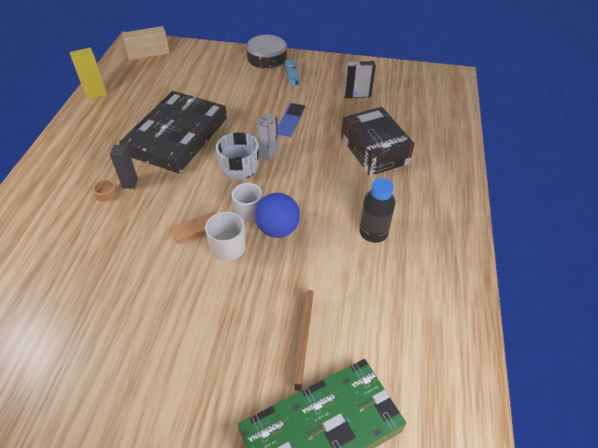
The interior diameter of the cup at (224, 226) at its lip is 2.0 in.
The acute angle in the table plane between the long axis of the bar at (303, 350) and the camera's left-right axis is 83 deg.
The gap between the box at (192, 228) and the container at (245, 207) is 1.1 in.
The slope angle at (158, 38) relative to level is 89 deg.
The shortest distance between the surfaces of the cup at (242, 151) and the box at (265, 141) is 0.3 in.
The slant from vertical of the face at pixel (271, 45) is 90 deg.
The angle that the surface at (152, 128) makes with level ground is 0 deg.
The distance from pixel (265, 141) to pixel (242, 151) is 2.0 in.
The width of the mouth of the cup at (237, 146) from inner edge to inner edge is 2.4 in.
